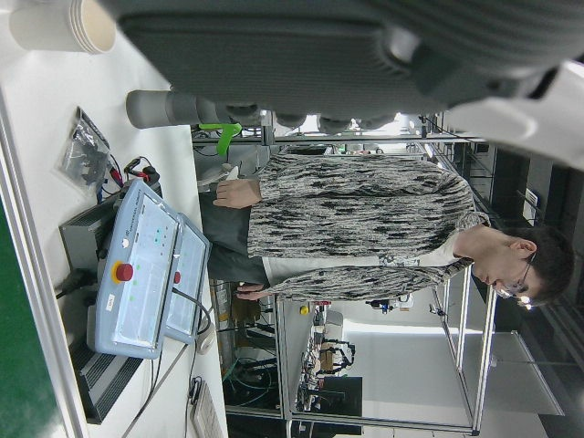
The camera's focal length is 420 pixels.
Depth estimate for the spot at (187, 192), please.
a. 113.1 cm
b. 27.3 cm
c. 55.6 cm
d. 230.1 cm
=> a
how far is it the spot at (187, 192) to the spot at (200, 254)
a. 37.2 cm
b. 17.1 cm
=> b
The spot at (45, 20) vs the spot at (557, 67), which is nearer the lens?
a. the spot at (557, 67)
b. the spot at (45, 20)
=> a
What's the z-distance of the spot at (360, 63) from the camera?
a. 27.2 cm
b. 14.7 cm
c. 8.0 cm
=> c
i need the depth for the spot at (254, 18)
a. 12.7 cm
b. 7.4 cm
c. 4.3 cm
=> b
camera to the spot at (200, 254) distance pls
a. 109.0 cm
b. 156.1 cm
=> a
Guess how far the spot at (120, 122) is from the lens.
a. 40.7 cm
b. 84.7 cm
=> b
